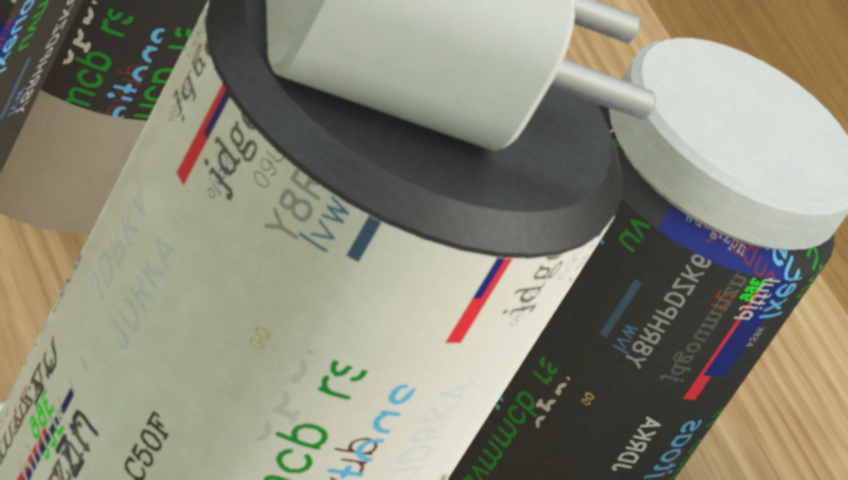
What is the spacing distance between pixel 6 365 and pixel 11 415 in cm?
25.6

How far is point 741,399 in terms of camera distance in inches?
32.62

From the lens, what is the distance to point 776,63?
2.809 metres

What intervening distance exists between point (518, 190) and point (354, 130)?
0.025 metres

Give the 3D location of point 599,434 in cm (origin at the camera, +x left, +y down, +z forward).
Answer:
(-4.3, 4.7, 69.7)

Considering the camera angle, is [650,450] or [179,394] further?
[650,450]

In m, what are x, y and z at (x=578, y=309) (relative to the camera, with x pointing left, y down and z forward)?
(-0.037, 0.017, 0.684)

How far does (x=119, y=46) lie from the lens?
70.9cm

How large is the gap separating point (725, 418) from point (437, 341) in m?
0.428

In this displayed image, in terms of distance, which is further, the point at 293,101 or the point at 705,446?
the point at 705,446

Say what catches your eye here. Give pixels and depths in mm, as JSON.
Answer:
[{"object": "jar", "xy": [676, 273], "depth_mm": 669}]

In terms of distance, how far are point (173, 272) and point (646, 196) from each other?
0.915 ft

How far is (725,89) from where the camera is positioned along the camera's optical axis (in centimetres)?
68.8

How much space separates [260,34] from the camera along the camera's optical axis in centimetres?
39.8

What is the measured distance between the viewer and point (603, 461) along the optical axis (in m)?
0.703

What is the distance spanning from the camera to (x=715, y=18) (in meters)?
2.823

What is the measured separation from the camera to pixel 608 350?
2.244 ft

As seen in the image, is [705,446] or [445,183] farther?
[705,446]
